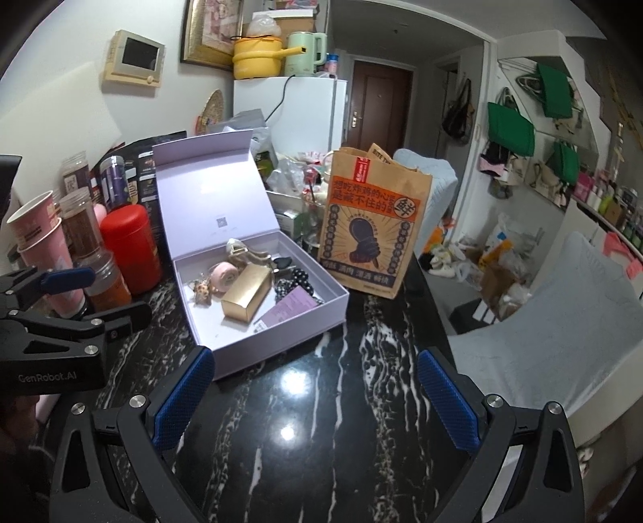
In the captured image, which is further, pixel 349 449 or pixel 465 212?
pixel 465 212

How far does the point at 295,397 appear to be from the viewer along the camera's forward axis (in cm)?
28.2

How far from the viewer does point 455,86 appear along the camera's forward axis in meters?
1.891

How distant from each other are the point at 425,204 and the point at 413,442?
0.326 m

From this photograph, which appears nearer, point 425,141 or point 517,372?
point 517,372

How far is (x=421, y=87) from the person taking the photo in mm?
2556

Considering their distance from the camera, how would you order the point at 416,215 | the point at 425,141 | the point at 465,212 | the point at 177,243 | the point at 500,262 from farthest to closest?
the point at 425,141 → the point at 465,212 → the point at 500,262 → the point at 177,243 → the point at 416,215

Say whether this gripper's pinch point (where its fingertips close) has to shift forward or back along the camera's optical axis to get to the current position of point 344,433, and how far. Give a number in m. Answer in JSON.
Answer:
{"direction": "forward", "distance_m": 0.118}

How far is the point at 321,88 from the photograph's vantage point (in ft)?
2.781

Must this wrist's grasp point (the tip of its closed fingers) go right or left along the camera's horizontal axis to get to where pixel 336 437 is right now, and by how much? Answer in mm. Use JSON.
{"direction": "right", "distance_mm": 22}

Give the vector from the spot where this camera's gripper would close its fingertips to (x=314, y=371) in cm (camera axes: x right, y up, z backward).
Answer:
(-0.3, -9.3, -18.6)

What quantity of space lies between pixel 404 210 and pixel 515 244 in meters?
1.921

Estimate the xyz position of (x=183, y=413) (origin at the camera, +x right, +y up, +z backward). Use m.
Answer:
(-0.050, -0.052, -0.073)

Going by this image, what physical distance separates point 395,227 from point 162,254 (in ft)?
1.599

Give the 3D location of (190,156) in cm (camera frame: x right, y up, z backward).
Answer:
(-27.2, 25.4, -43.9)

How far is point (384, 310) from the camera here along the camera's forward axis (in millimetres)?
415

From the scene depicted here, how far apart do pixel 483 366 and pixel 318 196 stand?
2.271 feet

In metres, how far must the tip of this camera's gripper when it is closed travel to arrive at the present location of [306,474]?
0.194

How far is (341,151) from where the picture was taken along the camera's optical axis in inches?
13.71

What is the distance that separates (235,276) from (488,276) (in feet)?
6.046

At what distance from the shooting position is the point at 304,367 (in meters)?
0.320

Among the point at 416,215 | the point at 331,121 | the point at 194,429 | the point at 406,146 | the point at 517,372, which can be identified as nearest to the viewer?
the point at 194,429

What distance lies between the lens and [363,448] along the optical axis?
0.231 meters

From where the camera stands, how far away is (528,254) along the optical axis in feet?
4.932

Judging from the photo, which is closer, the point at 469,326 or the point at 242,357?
the point at 242,357

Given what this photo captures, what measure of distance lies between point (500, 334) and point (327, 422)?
704mm

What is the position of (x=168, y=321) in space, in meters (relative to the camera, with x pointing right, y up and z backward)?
(-0.246, -0.078, -0.354)
